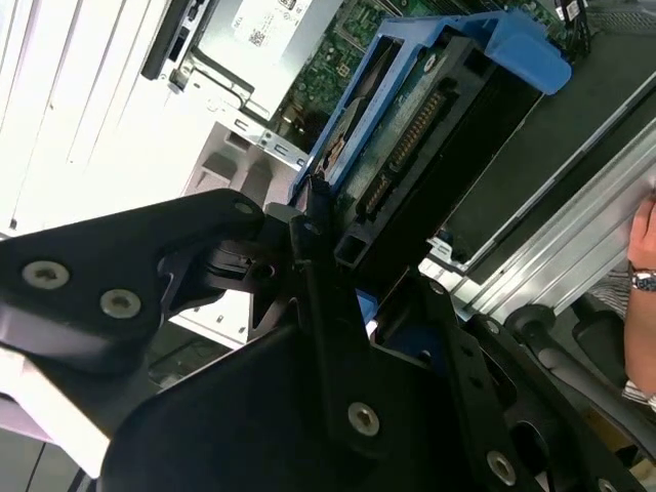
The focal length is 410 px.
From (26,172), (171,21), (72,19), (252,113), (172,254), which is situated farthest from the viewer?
(26,172)

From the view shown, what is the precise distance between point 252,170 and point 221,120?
179 millimetres

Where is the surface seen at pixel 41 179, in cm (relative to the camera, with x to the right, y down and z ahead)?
(-37.9, -8.6, 53.5)

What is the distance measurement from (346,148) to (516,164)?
0.342 metres

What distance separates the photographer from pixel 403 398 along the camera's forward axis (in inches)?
3.14

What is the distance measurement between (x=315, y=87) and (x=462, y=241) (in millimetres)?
238

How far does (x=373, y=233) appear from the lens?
4.80 inches

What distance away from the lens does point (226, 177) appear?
1.603 feet

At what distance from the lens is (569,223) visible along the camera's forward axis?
0.575 metres

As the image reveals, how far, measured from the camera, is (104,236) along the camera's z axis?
7.9 centimetres

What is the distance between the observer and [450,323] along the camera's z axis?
0.104m

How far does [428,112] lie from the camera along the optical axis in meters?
0.109

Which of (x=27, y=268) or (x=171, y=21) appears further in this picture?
(x=171, y=21)

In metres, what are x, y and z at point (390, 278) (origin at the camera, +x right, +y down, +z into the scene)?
(0.020, 0.011, 0.128)

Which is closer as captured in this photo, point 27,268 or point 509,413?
point 27,268

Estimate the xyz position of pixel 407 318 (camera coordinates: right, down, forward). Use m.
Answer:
(0.023, 0.021, 0.118)

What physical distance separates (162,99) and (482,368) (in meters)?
0.500

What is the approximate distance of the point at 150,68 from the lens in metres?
0.307

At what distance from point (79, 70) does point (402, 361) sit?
53.6 centimetres

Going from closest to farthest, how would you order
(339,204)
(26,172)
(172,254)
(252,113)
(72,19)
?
(172,254)
(339,204)
(252,113)
(72,19)
(26,172)

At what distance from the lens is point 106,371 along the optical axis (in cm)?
6.6

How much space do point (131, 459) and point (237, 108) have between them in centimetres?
30.8

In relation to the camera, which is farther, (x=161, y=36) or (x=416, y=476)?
(x=161, y=36)
